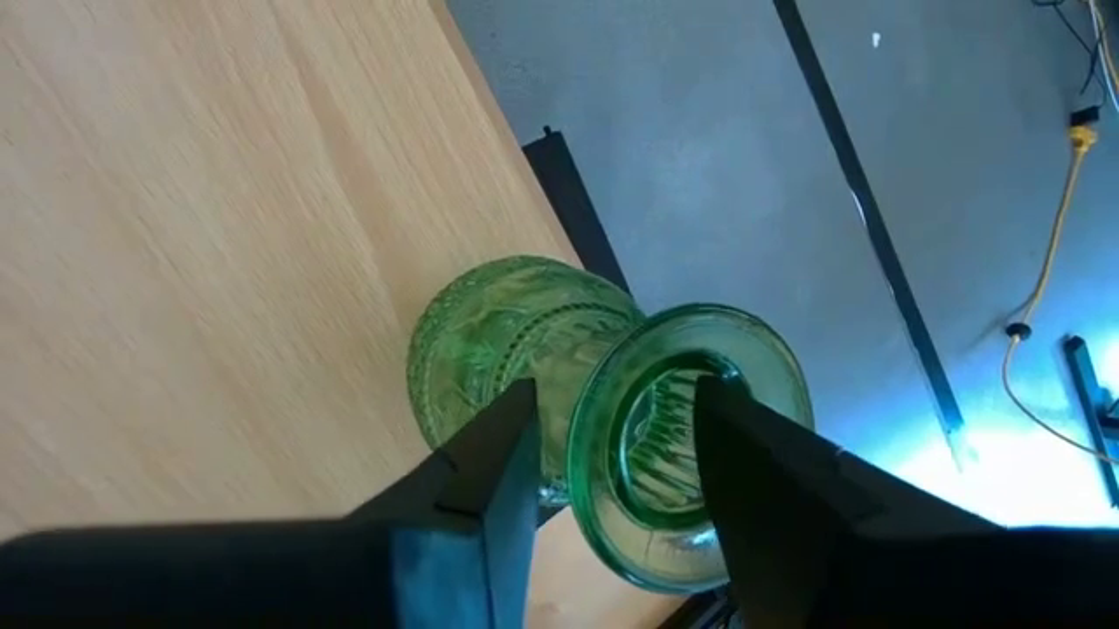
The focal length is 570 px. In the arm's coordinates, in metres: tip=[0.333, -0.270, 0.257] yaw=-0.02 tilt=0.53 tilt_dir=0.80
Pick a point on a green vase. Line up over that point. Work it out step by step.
Green vase: pixel (530, 320)
Spot straight below the gripper: (613, 410)
Offset right in the image ≈ -0.003 m
Offset up in the image ≈ 0.018 m
Image right, in the arm's axes = (cos(yaw), sin(yaw)) = (cos(-0.02), sin(-0.02)) = (1.000, -0.020)
Image up, in the arm's axes = (-sin(yaw), cos(yaw)) = (0.020, 1.000)
Move = offset right × image right + offset up × image up = -0.003 × (1.000, -0.020) + 0.018 × (0.020, 1.000) = (-0.003, 0.018) m
New position = tip + move = (0.333, -0.270) + (-0.003, 0.018) = (0.330, -0.252) m
Distance to move = √((-0.003)² + 0.018²) = 0.018 m
Lined up to begin with (within 0.02 m)? 0.018 < 0.02, so yes
